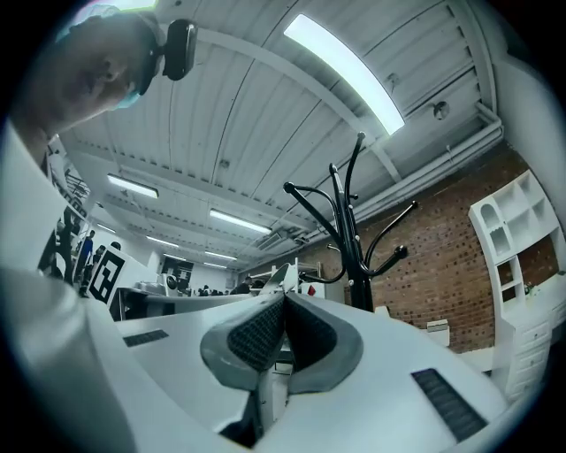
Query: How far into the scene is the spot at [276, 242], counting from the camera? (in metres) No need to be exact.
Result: Close to 3.5m.
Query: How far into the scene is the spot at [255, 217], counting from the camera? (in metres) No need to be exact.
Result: Close to 2.9m.
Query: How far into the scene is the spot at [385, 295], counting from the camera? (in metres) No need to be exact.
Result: Close to 1.6m.
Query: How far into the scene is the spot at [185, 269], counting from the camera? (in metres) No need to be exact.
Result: Close to 4.4m.
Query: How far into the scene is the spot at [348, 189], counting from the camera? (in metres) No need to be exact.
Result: Close to 0.4m.
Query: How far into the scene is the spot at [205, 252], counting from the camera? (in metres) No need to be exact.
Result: Close to 4.4m.
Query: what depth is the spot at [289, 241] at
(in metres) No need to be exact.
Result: Around 3.4m.
